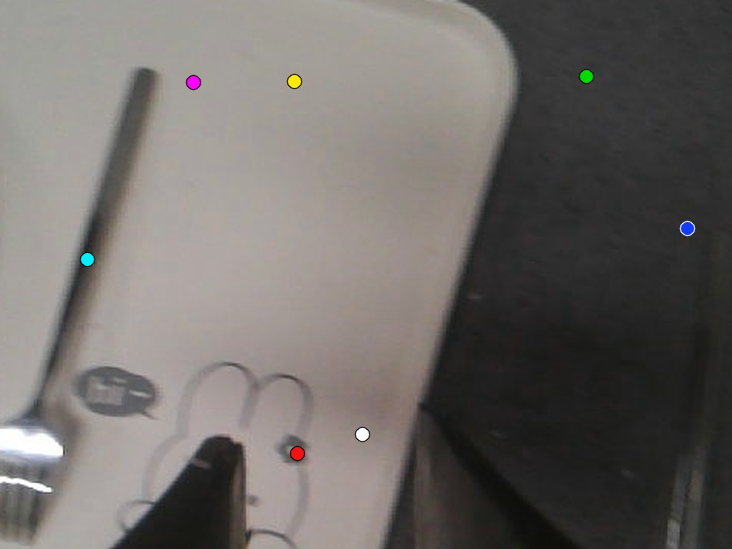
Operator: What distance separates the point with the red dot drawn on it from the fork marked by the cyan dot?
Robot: roughly 0.110 m
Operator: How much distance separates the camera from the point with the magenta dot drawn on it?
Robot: roughly 0.299 m
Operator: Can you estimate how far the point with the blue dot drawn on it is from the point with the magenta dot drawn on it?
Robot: roughly 0.207 m
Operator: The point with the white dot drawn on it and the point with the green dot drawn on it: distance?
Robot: roughly 0.171 m
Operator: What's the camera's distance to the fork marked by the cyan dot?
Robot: roughly 0.287 m
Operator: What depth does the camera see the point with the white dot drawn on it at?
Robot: roughly 0.291 m
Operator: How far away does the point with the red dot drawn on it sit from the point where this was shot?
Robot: roughly 0.288 m
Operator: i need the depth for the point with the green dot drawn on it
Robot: roughly 0.318 m
